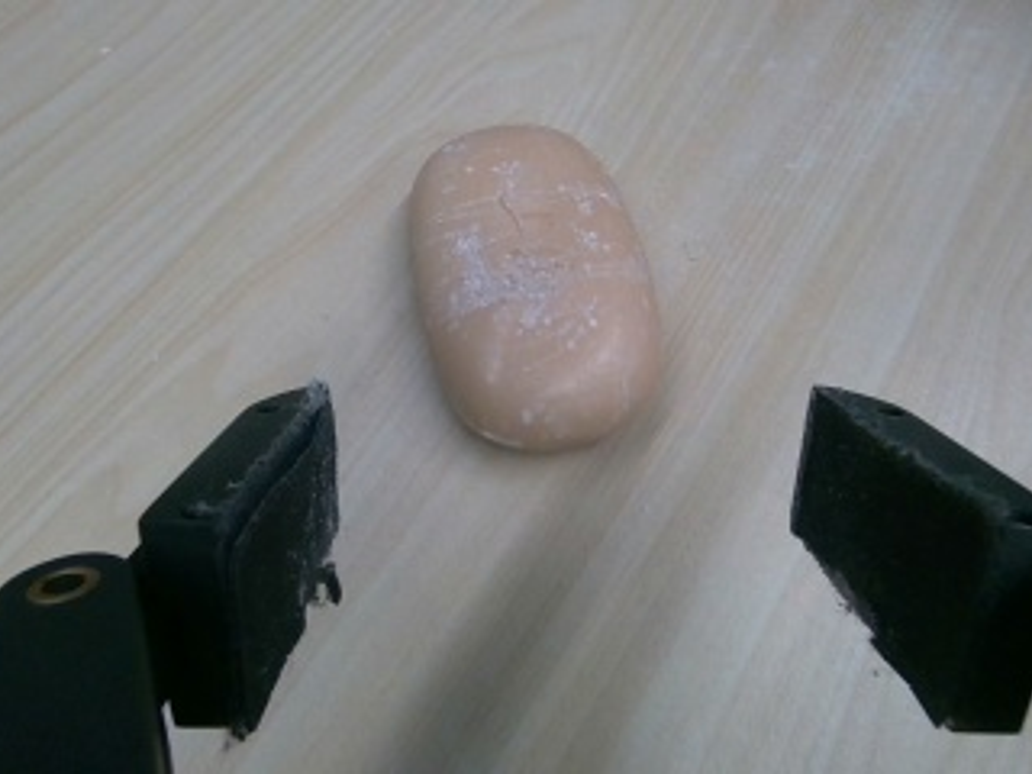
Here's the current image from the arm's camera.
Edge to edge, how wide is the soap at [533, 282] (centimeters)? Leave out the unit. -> 5.6
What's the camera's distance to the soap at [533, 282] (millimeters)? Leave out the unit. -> 162
